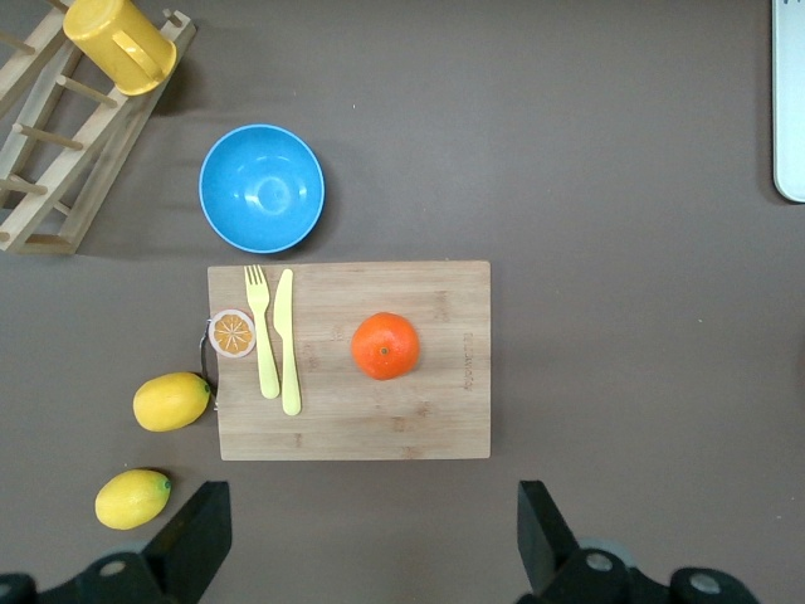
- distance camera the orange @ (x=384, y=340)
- The distance from the camera to the orange @ (x=384, y=340) is 0.514 m.
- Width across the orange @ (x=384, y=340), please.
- From the image, the width of the orange @ (x=384, y=340) is estimated at 0.073 m.
